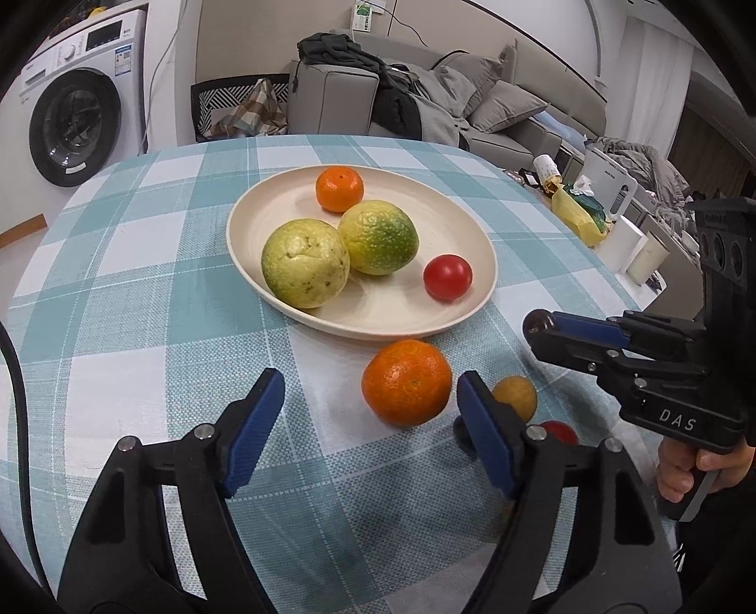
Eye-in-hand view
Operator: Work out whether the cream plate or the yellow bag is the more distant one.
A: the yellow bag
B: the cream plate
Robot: A
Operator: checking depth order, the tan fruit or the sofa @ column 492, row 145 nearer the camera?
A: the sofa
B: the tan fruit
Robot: B
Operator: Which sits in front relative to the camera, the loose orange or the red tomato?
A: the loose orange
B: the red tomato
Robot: A
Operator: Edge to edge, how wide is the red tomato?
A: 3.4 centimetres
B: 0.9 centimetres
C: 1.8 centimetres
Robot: A
